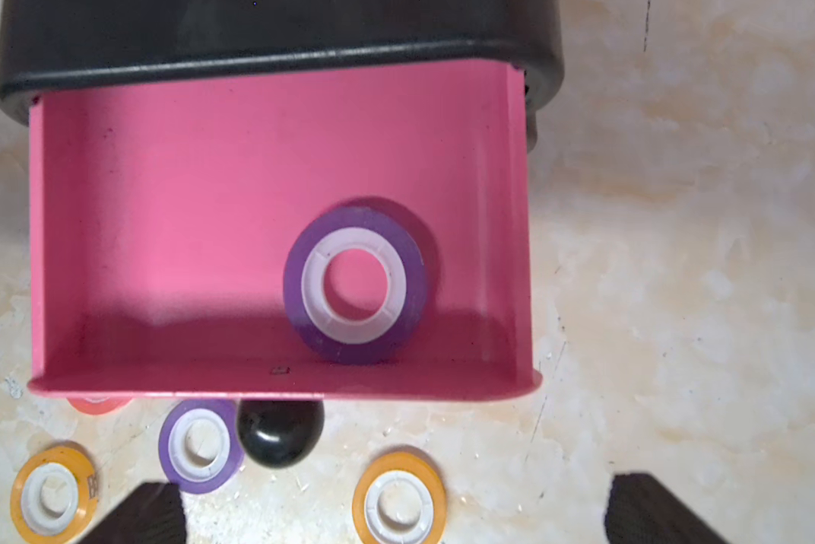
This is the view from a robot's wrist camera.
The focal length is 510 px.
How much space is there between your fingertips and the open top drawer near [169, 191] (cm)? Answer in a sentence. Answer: It's 15.6 cm.
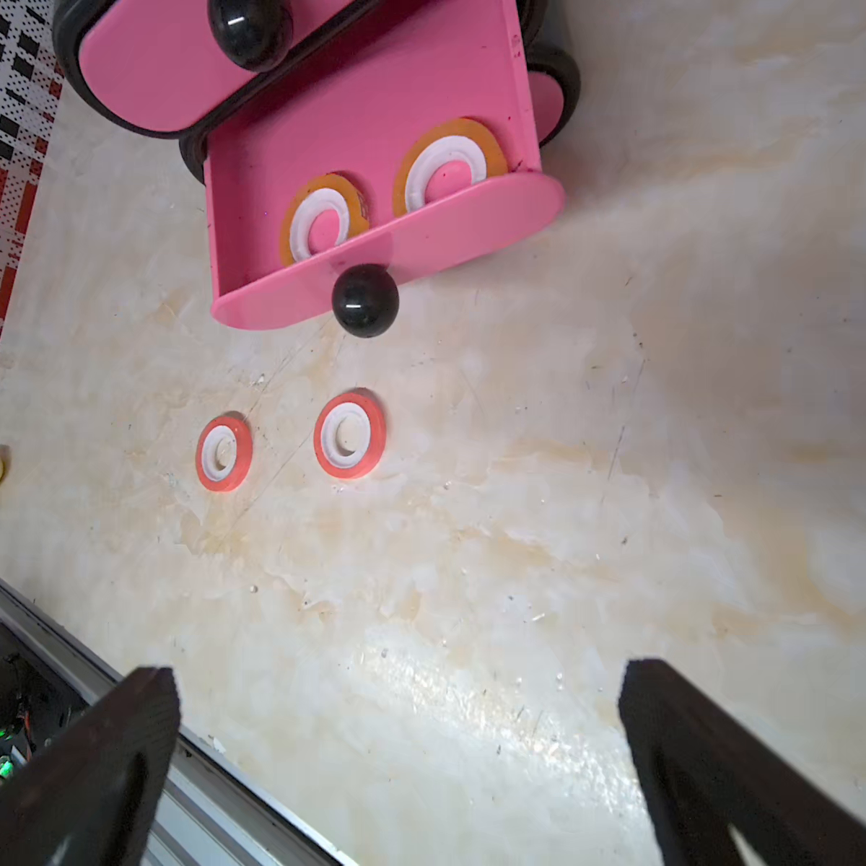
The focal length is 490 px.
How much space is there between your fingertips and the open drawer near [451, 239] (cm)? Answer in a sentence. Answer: It's 16.9 cm.
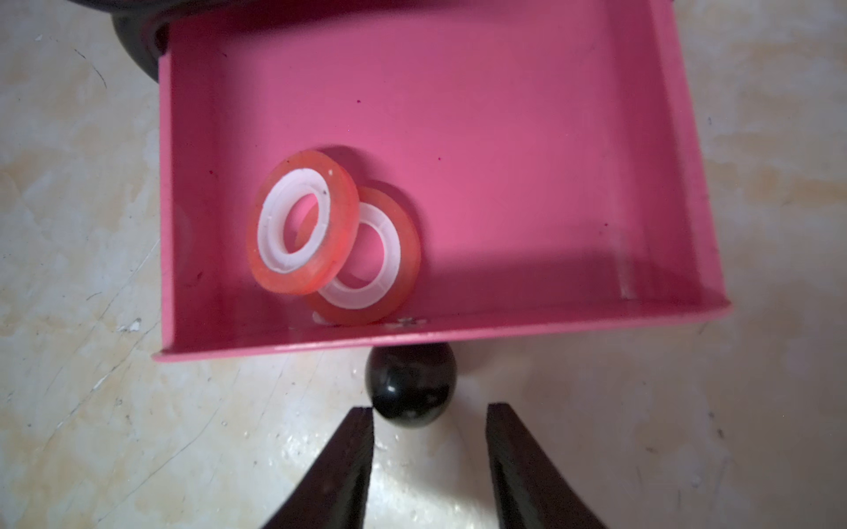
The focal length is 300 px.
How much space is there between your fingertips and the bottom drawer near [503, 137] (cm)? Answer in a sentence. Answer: It's 10.1 cm.
